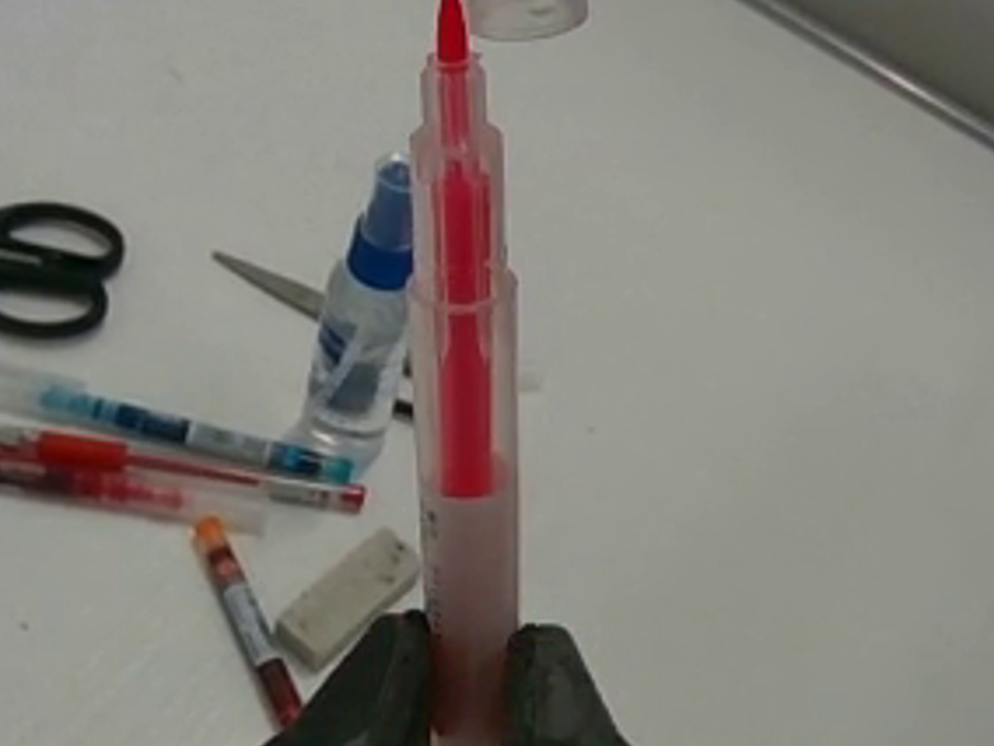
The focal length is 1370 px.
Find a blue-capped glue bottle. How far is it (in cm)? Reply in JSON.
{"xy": [365, 292], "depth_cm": 43.1}
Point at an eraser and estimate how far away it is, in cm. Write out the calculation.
Location: (376, 572)
Edges: (289, 653), (406, 544)
Apparent size = sqrt((406 - 289)**2 + (653 - 544)**2) = 160 px
Physical size ~ 5.6 cm
Depth = focal length * physical size / apparent size = 1370 * 5.6 / 160 = 47.9 cm
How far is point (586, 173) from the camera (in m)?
0.621
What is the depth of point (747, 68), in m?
0.699
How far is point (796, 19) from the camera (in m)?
0.737
